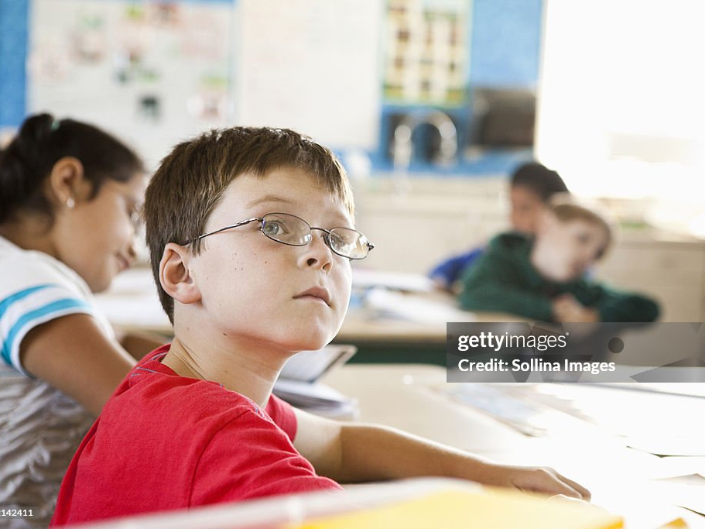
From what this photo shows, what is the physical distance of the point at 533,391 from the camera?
1.52 m

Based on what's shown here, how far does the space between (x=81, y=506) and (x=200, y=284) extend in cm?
24

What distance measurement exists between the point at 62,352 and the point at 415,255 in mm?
4273

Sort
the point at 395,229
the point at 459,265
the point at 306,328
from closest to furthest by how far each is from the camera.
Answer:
the point at 306,328 → the point at 459,265 → the point at 395,229

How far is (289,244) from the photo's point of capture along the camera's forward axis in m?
0.82

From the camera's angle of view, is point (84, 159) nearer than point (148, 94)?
Yes

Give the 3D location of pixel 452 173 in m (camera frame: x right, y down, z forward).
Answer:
(0.70, -0.64, 5.85)

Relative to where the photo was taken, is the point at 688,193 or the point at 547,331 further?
the point at 688,193

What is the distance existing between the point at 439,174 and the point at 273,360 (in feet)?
16.6

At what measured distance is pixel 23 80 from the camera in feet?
18.2

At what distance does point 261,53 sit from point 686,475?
16.5 ft

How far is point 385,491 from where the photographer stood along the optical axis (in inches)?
16.7

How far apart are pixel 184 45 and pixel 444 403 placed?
4.72 metres

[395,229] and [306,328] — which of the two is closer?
[306,328]

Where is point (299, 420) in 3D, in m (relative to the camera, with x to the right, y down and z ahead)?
(-0.07, 0.20, 1.08)

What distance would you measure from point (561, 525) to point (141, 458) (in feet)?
1.32

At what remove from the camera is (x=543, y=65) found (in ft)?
19.2

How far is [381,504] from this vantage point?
41 cm

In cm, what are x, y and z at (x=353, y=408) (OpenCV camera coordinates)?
(0, 24, 137)

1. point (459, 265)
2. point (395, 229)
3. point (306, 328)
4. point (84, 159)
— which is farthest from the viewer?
point (395, 229)

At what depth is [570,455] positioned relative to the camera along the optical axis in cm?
111

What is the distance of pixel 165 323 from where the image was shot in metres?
2.06

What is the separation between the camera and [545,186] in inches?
137
